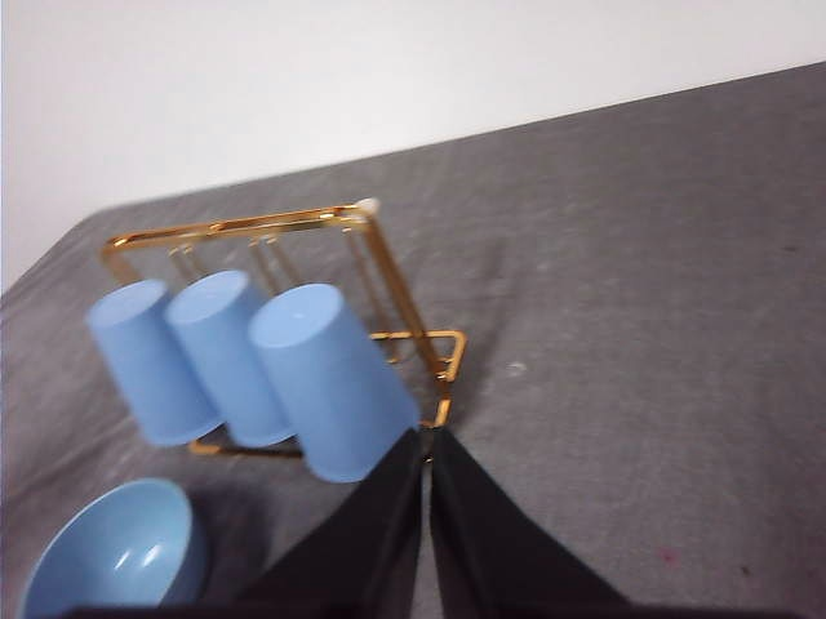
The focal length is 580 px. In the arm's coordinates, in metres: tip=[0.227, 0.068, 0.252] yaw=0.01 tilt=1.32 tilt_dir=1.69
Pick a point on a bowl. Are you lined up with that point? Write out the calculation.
Bowl: pixel (110, 551)
Spot straight below the gripper: below the image
Error right in the image ≈ -0.312 m
Error up in the image ≈ 0.143 m
Image right, in the arm's axes = (cos(yaw), sin(yaw)) = (cos(0.01), sin(0.01)) = (1.000, 0.010)
Image up, in the arm's axes = (-sin(yaw), cos(yaw)) = (-0.010, 1.000)
Move = error right * image right + error up * image up = -0.312 * (1.000, 0.010) + 0.143 * (-0.010, 1.000) = (-0.313, 0.140) m
New position = tip + move = (0.227, 0.068) + (-0.313, 0.140) = (-0.086, 0.208) m
Distance to move = sqrt((-0.313)^2 + 0.140^2) = 0.343 m
Lined up (within 0.02 m)? 0.343 >= 0.02, so no
